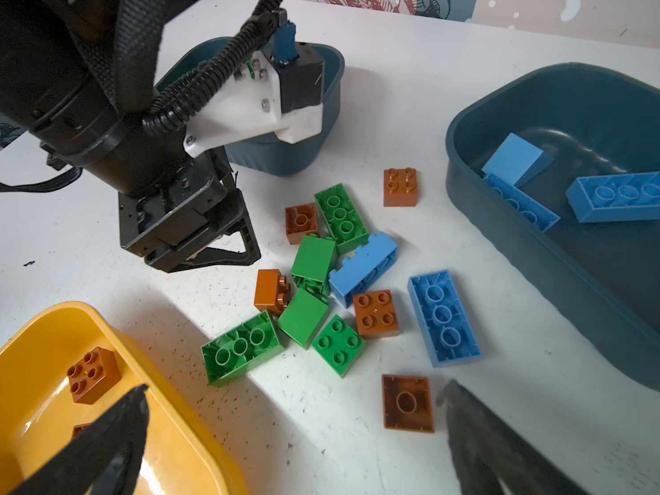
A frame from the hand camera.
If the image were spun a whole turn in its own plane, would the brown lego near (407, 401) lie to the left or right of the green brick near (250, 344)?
right

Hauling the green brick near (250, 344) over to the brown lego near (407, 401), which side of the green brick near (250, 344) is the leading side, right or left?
right

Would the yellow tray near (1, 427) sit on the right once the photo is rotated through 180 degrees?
yes

